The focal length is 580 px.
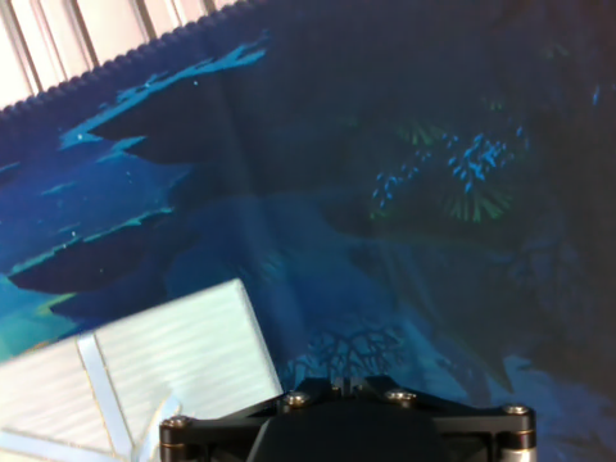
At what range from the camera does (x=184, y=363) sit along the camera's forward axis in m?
0.289

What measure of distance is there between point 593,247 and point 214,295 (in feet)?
0.678

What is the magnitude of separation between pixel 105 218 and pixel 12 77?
105 mm

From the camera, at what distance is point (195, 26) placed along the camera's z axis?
349 mm

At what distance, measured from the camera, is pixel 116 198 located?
0.365m

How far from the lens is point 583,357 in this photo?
0.316 metres

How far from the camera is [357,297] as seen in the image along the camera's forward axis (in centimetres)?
34.0

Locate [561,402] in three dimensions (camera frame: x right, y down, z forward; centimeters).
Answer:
(14.4, 9.7, 32.0)

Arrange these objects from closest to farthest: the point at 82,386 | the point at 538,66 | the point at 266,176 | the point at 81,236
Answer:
the point at 82,386, the point at 538,66, the point at 266,176, the point at 81,236

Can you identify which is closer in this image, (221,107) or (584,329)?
(584,329)

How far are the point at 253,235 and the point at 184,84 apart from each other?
0.099m

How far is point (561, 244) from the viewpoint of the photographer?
31.5cm

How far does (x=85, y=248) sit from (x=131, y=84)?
105 mm

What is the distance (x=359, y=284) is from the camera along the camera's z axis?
13.34 inches

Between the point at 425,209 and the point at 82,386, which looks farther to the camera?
the point at 425,209

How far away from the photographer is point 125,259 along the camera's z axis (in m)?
0.367

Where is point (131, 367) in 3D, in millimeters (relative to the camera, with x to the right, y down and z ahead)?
(-85, 66, 287)

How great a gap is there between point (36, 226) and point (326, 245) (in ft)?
0.602

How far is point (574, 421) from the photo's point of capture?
12.57 inches

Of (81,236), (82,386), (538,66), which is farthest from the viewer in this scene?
(81,236)

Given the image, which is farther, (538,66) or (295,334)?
(295,334)

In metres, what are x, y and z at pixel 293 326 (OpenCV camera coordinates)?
(-0.009, 0.057, 0.348)

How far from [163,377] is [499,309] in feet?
0.606
